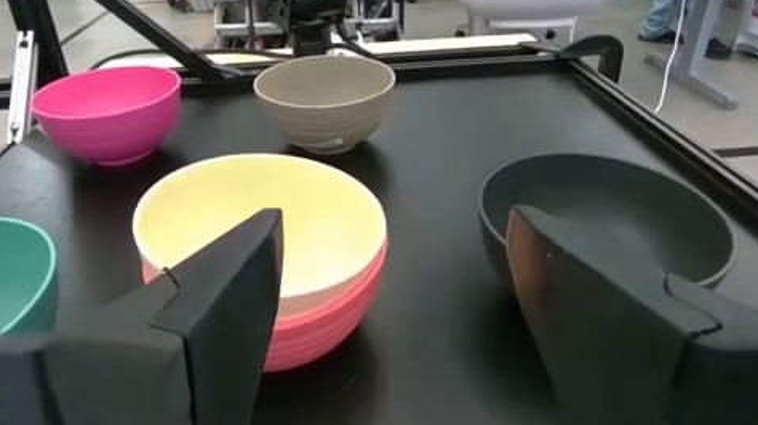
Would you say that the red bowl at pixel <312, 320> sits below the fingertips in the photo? yes
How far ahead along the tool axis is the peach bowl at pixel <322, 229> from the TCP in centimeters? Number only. 21.9
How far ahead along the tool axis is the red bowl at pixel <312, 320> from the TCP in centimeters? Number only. 11.8
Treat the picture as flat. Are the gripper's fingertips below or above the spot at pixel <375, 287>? above
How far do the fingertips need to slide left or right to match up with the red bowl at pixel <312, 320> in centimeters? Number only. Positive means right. -2.6
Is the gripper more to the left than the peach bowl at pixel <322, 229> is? no
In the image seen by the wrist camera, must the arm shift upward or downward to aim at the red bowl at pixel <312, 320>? down
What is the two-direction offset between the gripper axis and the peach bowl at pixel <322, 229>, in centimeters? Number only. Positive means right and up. [-2.5, -12.7]
